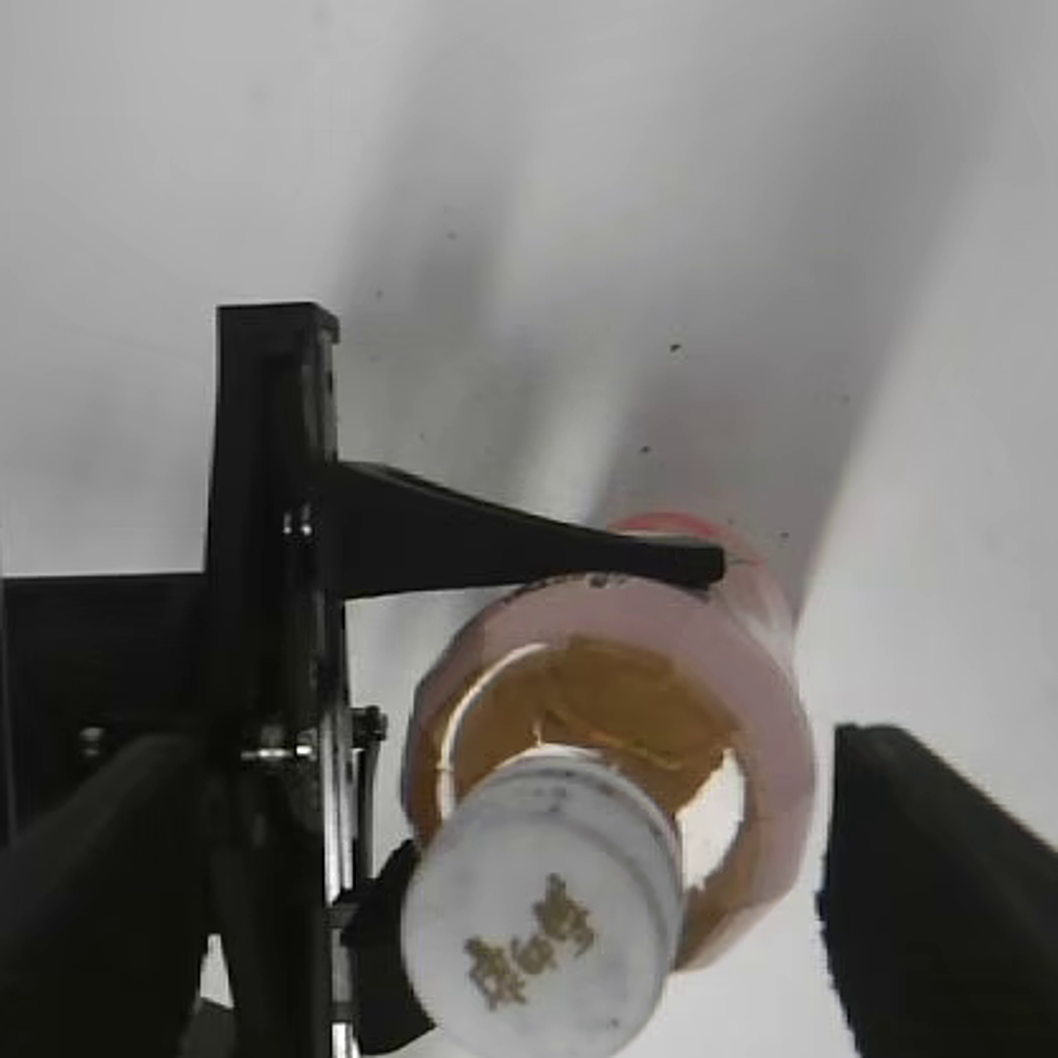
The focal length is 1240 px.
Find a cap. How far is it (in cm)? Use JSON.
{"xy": [544, 899], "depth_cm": 12.8}
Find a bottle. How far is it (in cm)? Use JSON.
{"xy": [607, 772], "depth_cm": 14.2}
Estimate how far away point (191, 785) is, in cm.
11.5
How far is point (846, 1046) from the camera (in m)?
0.352
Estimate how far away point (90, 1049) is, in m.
0.092
